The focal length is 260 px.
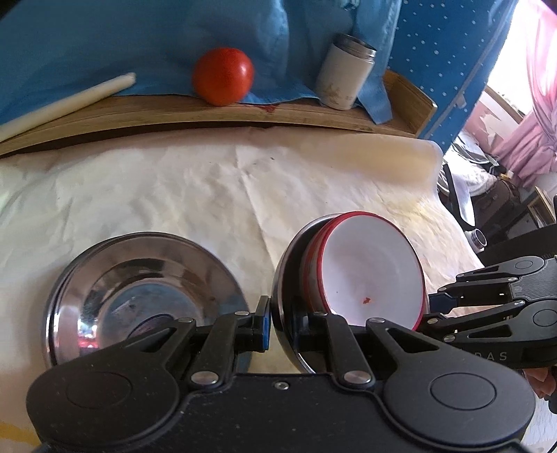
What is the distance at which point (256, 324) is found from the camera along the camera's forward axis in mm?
106

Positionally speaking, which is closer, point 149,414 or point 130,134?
point 149,414

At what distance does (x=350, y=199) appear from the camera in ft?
1.092

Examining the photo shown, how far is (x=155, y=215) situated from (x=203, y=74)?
158 mm

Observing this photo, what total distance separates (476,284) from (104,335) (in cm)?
29.2

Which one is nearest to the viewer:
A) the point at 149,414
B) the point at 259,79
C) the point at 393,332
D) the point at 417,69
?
the point at 149,414

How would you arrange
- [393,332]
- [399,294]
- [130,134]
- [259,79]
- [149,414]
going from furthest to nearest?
[259,79], [130,134], [399,294], [393,332], [149,414]

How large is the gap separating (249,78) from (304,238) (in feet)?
0.688

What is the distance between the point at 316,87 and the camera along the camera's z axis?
1.073 ft

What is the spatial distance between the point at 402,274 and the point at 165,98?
0.298 meters

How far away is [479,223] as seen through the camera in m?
1.648

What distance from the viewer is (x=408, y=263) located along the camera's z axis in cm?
16.4

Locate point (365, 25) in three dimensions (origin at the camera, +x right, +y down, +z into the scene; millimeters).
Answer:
(117, -298, 257)

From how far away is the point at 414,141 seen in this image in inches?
14.43

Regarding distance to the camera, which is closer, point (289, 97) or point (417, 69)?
point (289, 97)

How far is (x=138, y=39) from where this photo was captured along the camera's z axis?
19.9 cm

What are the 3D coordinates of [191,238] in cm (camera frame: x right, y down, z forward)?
(-8.6, -0.1, 23.9)

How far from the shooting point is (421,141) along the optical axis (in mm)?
369

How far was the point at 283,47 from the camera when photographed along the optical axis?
272 millimetres

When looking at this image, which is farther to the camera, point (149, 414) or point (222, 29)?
point (222, 29)

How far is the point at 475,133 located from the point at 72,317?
9.581 feet

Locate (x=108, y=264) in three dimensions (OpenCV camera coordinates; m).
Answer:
(-0.139, 0.019, 0.175)

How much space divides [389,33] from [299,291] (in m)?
0.387
